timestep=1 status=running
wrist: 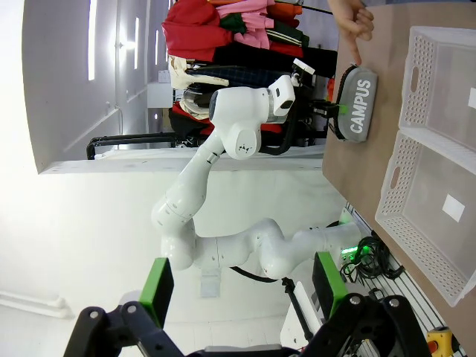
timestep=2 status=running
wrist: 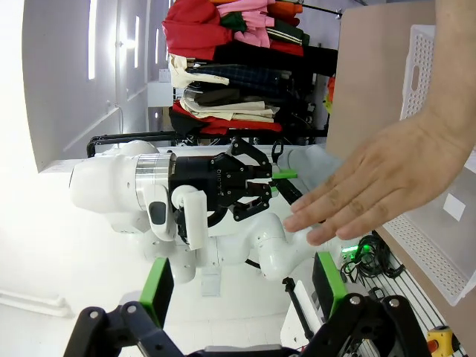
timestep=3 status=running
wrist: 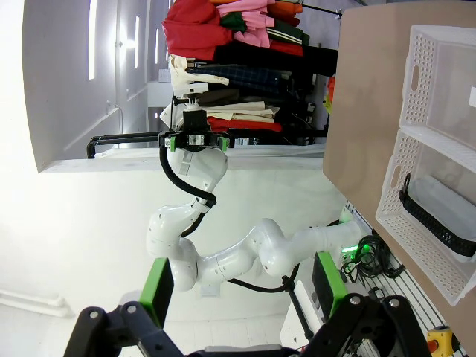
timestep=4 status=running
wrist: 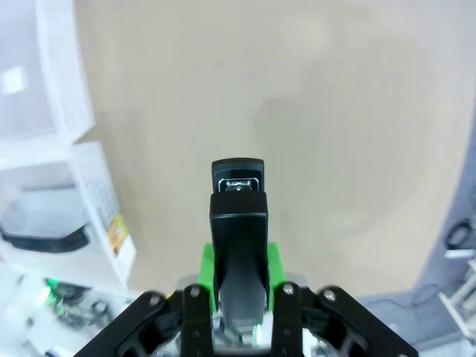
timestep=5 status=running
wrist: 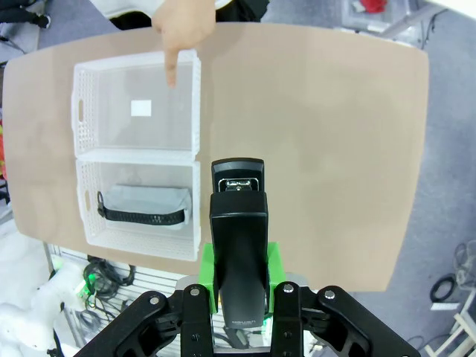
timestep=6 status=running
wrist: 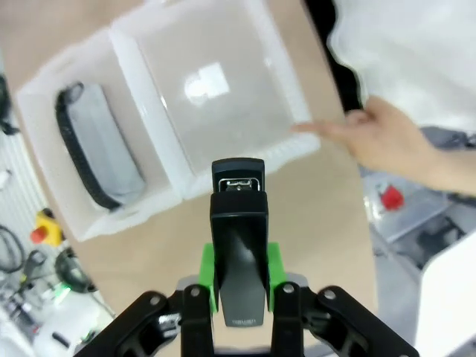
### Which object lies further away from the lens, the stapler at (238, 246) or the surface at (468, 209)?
surface at (468, 209)

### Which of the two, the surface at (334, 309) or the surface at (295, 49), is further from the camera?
surface at (295, 49)

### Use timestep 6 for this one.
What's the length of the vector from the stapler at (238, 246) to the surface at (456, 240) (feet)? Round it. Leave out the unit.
7

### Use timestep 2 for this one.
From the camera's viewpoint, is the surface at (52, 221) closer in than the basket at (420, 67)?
no

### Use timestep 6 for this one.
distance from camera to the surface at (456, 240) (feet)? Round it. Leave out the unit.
5

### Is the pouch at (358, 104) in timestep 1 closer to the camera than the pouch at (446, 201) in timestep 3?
no

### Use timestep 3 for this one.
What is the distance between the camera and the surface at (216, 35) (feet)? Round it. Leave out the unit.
5

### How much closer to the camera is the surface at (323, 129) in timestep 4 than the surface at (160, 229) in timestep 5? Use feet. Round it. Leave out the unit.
1

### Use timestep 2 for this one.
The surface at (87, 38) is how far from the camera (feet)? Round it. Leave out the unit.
8

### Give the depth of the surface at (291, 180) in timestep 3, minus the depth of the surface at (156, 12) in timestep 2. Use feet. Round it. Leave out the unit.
-11

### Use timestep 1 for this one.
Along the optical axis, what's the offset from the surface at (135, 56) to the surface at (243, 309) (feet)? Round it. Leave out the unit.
-6

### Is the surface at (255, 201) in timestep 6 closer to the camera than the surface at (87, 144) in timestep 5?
yes

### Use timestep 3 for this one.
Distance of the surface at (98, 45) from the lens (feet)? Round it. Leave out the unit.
9

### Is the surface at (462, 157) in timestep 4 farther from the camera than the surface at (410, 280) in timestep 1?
no

